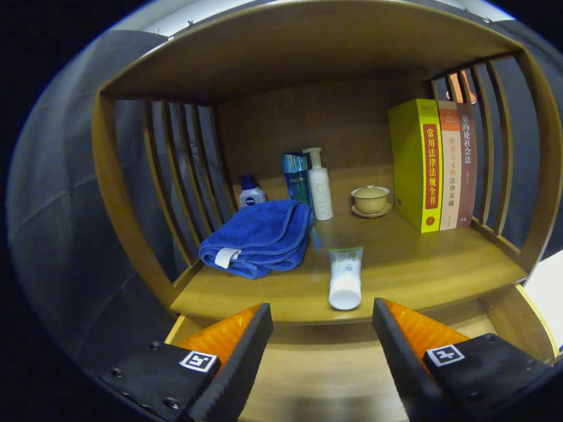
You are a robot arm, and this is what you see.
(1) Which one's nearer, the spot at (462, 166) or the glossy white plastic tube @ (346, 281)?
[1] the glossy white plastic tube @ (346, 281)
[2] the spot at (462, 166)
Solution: [1] the glossy white plastic tube @ (346, 281)
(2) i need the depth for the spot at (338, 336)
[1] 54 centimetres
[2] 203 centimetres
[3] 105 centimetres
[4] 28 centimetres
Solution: [4] 28 centimetres
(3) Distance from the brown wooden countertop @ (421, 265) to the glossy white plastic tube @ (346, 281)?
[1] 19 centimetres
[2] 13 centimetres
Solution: [2] 13 centimetres
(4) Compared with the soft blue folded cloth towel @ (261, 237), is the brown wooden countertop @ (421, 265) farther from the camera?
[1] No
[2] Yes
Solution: [1] No
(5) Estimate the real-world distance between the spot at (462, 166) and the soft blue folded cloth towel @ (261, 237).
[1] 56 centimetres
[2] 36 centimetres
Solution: [2] 36 centimetres
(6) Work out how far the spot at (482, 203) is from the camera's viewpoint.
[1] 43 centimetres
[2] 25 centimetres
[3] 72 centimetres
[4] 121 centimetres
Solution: [2] 25 centimetres
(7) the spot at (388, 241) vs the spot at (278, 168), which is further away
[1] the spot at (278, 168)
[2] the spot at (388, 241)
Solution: [1] the spot at (278, 168)
